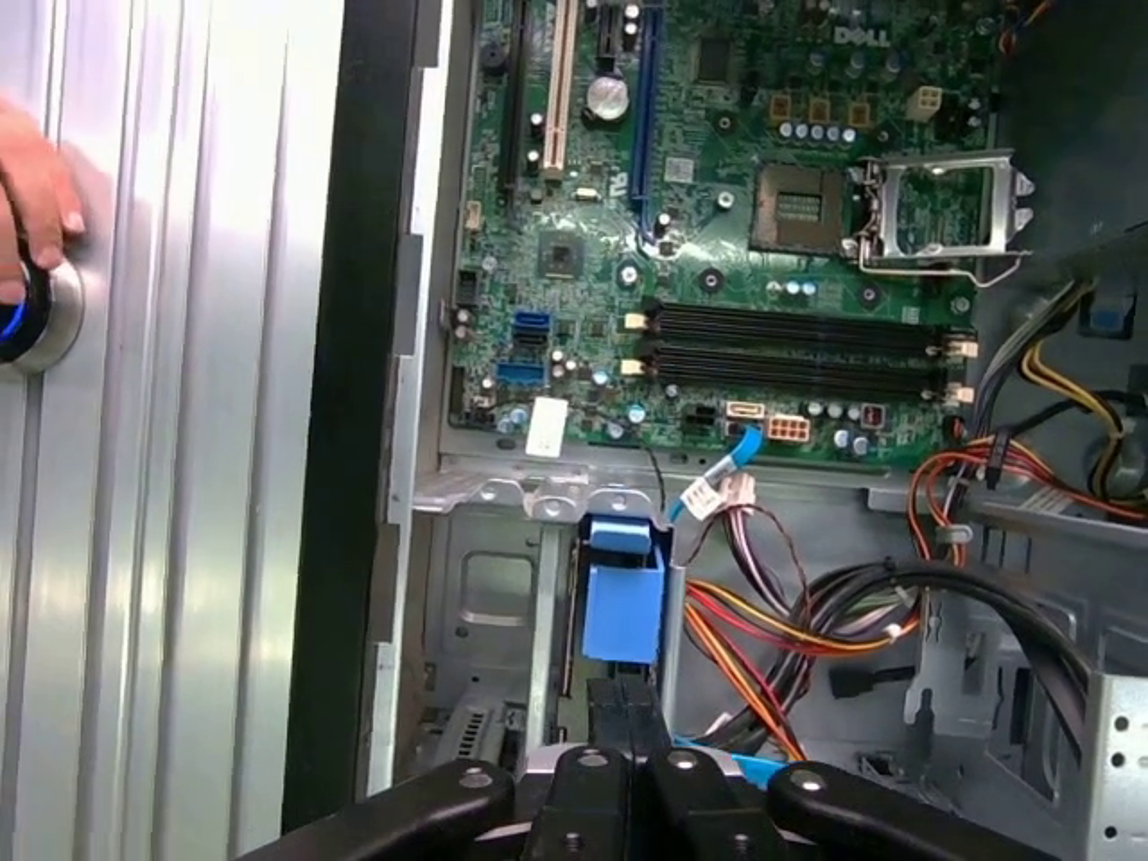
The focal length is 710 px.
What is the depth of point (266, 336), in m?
0.356
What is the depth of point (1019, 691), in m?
0.338
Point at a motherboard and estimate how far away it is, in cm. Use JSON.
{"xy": [691, 259], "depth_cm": 33.3}
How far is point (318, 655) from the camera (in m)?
0.182
